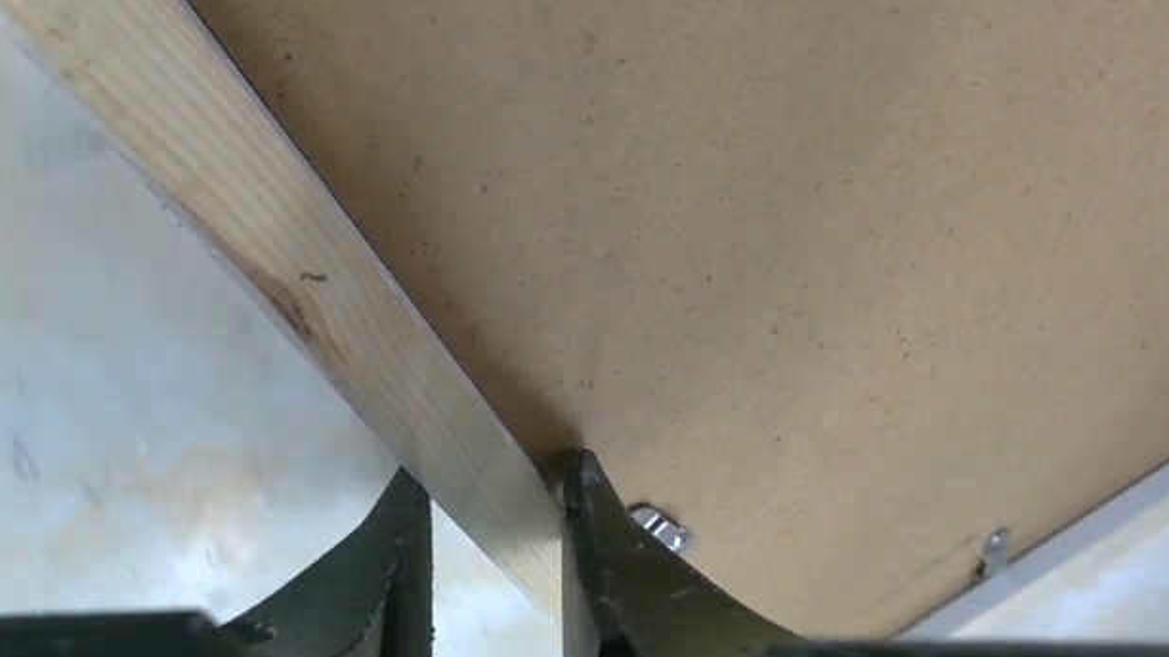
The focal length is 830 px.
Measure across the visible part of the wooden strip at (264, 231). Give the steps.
Actual size ≈ 1.7 cm
Edge pixels: (229, 263), (321, 182)
Apparent size = √((321 - 229)² + (263 - 182)²) = 123 px
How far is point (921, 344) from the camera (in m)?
0.174
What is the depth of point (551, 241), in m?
0.133
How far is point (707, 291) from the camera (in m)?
0.149
